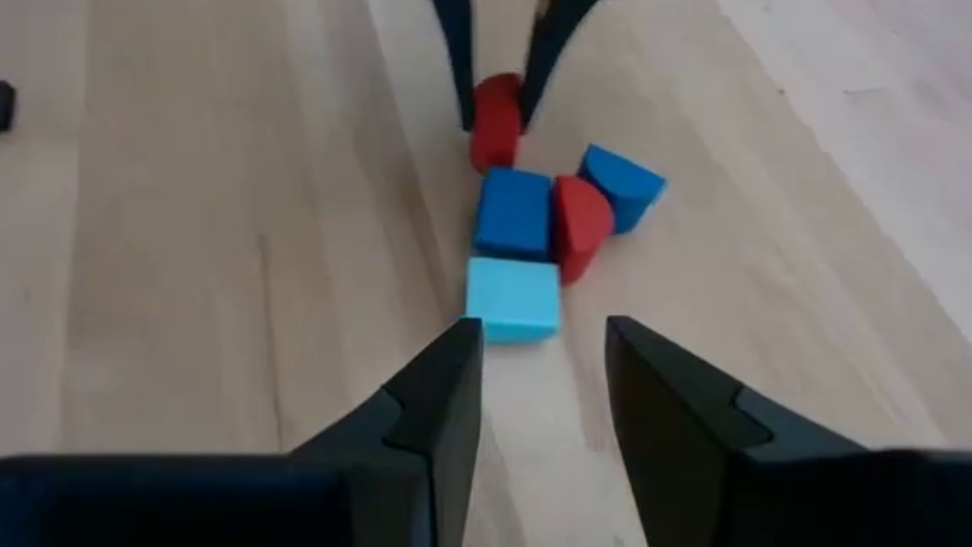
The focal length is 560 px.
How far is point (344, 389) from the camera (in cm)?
20.3
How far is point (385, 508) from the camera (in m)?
0.046
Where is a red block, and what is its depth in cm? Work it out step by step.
Location: (581, 205)
Edges: (583, 181), (583, 270)
Span in pixels = 270 - 181 = 89 px
Physical span ≈ 3.7 cm
Depth = focal length * physical span / span in pixels = 560 * 3.7 / 89 = 23.3 cm
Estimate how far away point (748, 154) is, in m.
0.305
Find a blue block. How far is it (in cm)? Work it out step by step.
Location: (513, 288)
Edges: (467, 300), (559, 300)
Span in pixels = 559 - 467 = 92 px
Physical span ≈ 3.6 cm
Depth = focal length * physical span / span in pixels = 560 * 3.6 / 92 = 21.9 cm
